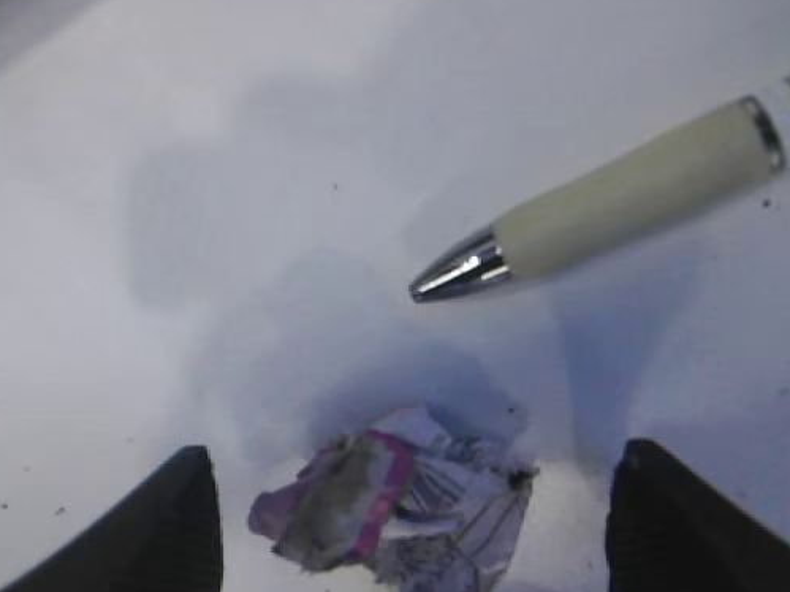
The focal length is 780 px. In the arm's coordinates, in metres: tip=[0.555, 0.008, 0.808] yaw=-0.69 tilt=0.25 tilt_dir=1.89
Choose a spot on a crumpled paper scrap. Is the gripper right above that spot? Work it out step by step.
Crumpled paper scrap: at (391, 524)
Spot straight below the gripper: (408, 465)
Error right in the picture ≈ 0.000 m
Error up in the picture ≈ -0.004 m
Picture right, in the arm's axes = (cos(yaw), sin(yaw)) = (cos(-0.69), sin(-0.69)) = (0.771, -0.637)
Picture up, in the arm's axes = (-sin(yaw), cos(yaw)) = (0.637, 0.771)
Move = error right × picture right + error up × picture up = 0.000 × (0.771, -0.637) + (-0.004) × (0.637, 0.771) = (-0.003, -0.003) m
New position = tip + move = (0.555, 0.008) + (-0.003, -0.003) = (0.552, 0.005) m
Distance to move = √((-0.003)² + (-0.003)²) = 0.004 m
Lined up (within 0.02 m)? 0.004 < 0.02, so yes
